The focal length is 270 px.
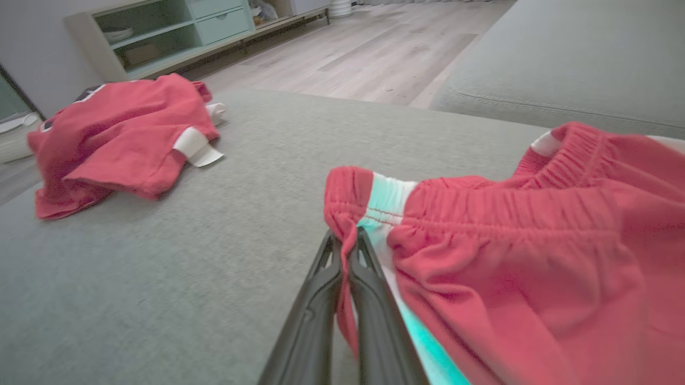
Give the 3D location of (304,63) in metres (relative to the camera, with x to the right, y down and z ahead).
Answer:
(-0.250, -0.854, 1.830)

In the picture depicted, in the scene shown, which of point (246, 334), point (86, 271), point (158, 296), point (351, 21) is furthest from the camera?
point (351, 21)

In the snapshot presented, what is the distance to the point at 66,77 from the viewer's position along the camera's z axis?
60.94 inches

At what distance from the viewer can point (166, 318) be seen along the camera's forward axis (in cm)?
13.4

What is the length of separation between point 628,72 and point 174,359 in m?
0.56

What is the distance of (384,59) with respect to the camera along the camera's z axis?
1.68 meters

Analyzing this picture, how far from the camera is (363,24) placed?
2.54 m

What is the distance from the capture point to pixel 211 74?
195.0 centimetres

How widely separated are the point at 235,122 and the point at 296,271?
0.783ft

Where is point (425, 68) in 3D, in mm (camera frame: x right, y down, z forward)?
(441, -652, 1453)

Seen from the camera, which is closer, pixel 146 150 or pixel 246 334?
pixel 246 334

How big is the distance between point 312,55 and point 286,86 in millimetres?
550

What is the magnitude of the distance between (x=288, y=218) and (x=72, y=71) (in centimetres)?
222.6

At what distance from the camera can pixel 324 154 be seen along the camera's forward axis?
0.760 ft

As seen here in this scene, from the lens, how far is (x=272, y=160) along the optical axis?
23.5cm

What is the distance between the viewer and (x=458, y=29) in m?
2.00

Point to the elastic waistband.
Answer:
(482, 208)

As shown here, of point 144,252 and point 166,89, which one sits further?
point 166,89
